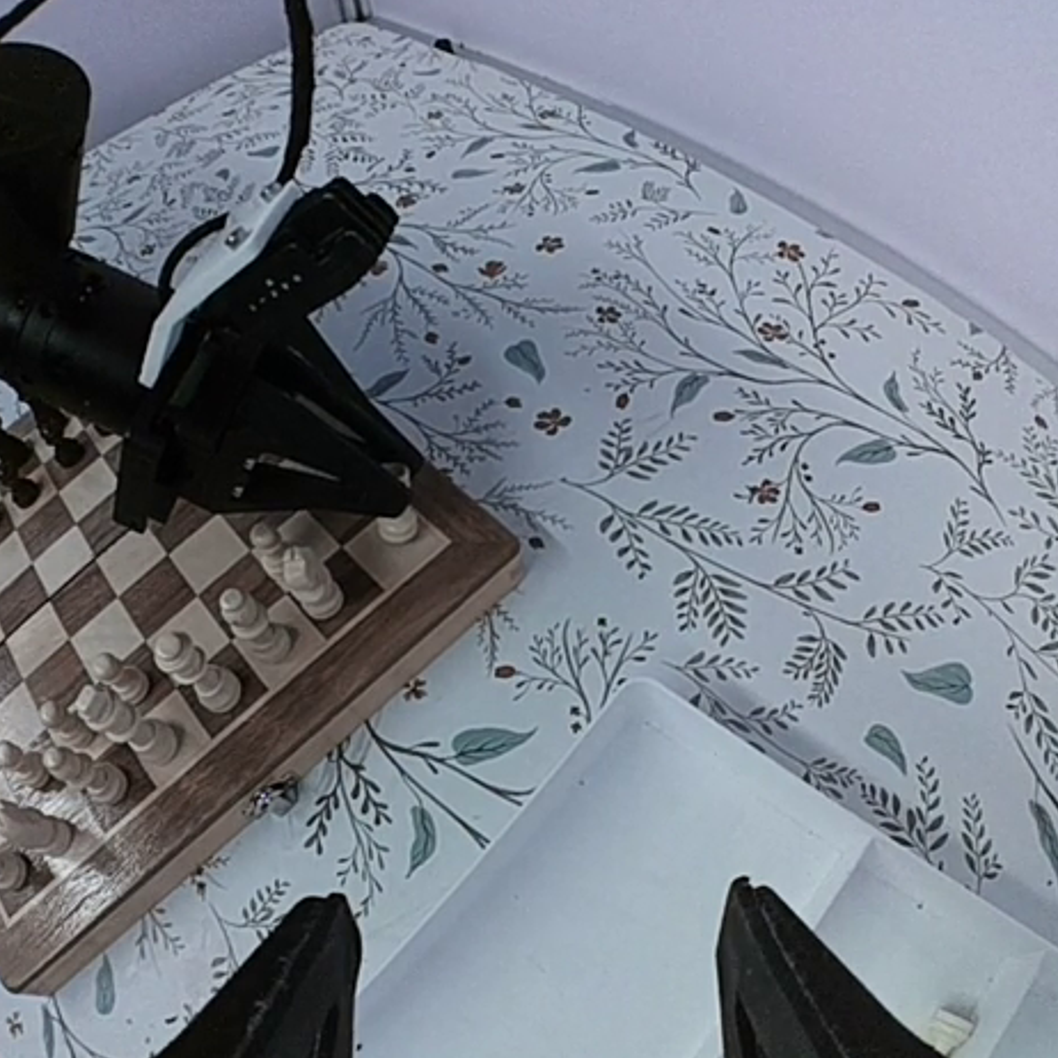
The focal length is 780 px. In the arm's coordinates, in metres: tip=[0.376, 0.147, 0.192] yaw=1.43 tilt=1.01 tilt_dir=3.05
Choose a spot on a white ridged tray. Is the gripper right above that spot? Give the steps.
White ridged tray: pixel (612, 903)
Going straight down, the gripper lands at: (576, 958)
Gap right in the image ≈ 0.013 m
Gap up in the image ≈ 0.019 m
Image right, in the arm's axes = (cos(yaw), sin(yaw)) = (cos(1.43), sin(1.43)) = (0.140, 0.990)
Image up, in the arm's axes = (-sin(yaw), cos(yaw)) = (-0.990, 0.140)
Move = gap right × image right + gap up × image up = 0.013 × (0.140, 0.990) + 0.019 × (-0.990, 0.140) = (-0.017, 0.016) m
Goal = tip + move = (0.376, 0.147) + (-0.017, 0.016) = (0.359, 0.163) m
Distance to move = √((-0.017)² + 0.016²) = 0.023 m
Lined up (within 0.02 m)? 0.023 ≥ 0.02, so no
